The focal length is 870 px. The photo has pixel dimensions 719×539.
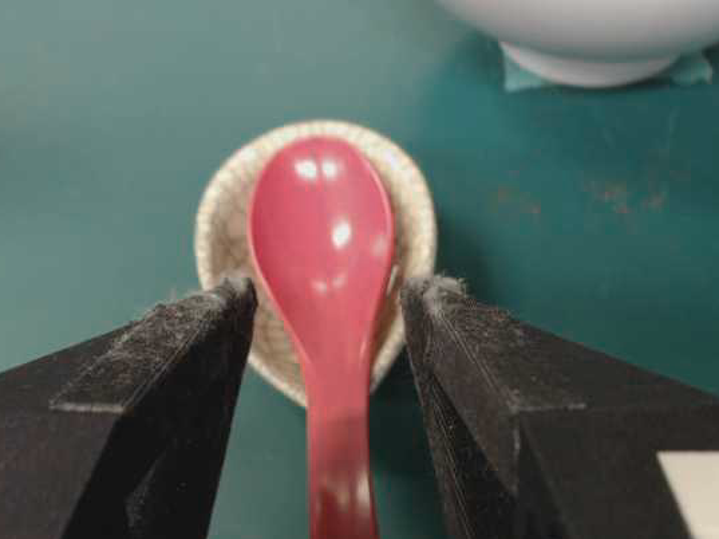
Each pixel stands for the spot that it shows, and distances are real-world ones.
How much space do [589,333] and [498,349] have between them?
0.406 feet

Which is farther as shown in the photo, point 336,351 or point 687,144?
point 687,144

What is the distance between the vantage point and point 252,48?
0.313m

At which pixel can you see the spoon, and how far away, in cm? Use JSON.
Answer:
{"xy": [323, 258], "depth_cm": 22.1}

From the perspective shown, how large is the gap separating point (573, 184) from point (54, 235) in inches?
6.17

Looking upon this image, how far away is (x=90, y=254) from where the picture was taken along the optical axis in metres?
0.256

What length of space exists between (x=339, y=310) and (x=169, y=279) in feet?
0.208

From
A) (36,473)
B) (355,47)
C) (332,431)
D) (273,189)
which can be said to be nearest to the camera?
(36,473)

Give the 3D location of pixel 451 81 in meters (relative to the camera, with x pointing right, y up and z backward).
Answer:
(0.031, 0.063, -0.292)

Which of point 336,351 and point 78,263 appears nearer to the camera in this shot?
point 336,351

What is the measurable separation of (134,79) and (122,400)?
0.237 m

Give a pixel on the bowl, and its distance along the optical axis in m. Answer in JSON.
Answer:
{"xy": [589, 15], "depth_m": 0.220}

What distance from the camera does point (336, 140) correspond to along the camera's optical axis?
0.773 feet

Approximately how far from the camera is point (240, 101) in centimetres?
29.5

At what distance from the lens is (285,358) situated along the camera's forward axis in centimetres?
21.3

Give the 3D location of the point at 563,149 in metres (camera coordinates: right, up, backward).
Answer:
(0.062, 0.037, -0.268)

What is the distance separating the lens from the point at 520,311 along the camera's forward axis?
23.2 centimetres

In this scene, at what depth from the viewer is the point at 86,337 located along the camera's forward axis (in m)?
0.237

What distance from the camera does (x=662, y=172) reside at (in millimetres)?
259
